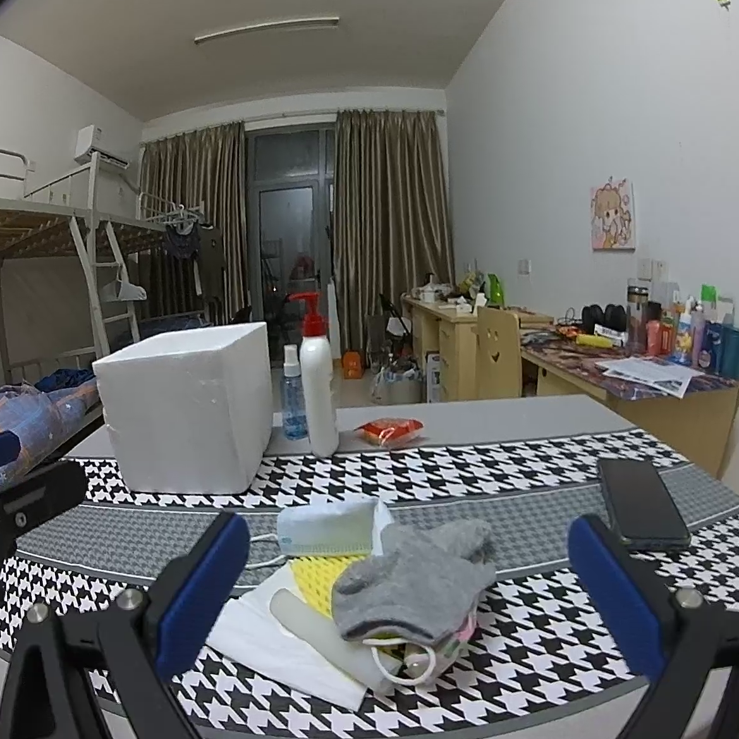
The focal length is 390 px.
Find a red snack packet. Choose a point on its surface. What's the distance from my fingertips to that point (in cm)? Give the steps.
Where the fingertips would meet: pixel (410, 511), depth ≈ 12.9 cm
Red snack packet: pixel (392, 431), depth ≈ 49.1 cm
Forward = object depth − fingertip depth = 49.1 − 12.9 = 36.2 cm
Right of the fingertips ≈ -2.0 cm
Down from the fingertips ≈ -0.3 cm
Straight-line distance = √(forward² + right² + down²) = √(36.2² + (-2.0)² + (-0.3)²) = 36.3 cm
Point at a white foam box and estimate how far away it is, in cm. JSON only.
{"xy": [189, 408], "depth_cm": 34.5}
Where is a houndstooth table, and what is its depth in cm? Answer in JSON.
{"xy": [566, 645], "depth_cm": 20.2}
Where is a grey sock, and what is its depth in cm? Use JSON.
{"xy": [420, 578], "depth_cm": 20.3}
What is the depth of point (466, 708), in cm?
16.6
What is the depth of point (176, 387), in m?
0.34
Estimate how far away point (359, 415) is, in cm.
60.8
